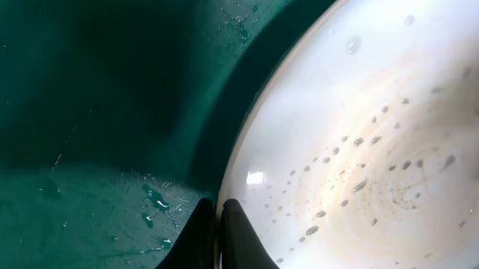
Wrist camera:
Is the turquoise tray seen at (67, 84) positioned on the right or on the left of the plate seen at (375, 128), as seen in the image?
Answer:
left
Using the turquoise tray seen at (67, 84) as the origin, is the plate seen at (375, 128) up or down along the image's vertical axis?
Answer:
down
